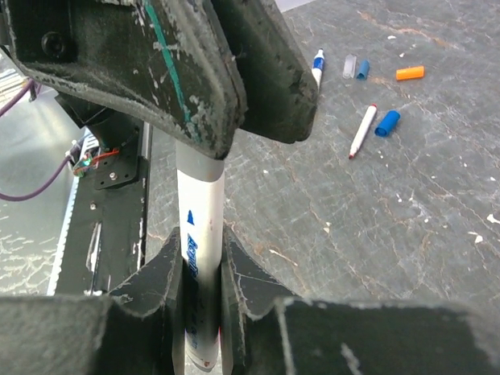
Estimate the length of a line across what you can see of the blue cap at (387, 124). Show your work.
Real size ≈ 3.4 cm
Edges: (379, 135), (397, 112)
Size in the image = √((397 − 379)² + (135 − 112)²) = 29 px
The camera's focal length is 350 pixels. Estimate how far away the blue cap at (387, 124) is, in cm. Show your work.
Depth = focal length × real size / size in the image = 350 × 3.4 / 29 = 41.0 cm
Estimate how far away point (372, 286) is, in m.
0.31
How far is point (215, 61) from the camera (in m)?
0.06
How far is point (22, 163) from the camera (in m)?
0.63
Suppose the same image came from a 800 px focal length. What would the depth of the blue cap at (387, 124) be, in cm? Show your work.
Depth = focal length × real size / size in the image = 800 × 3.4 / 29 = 93.8 cm
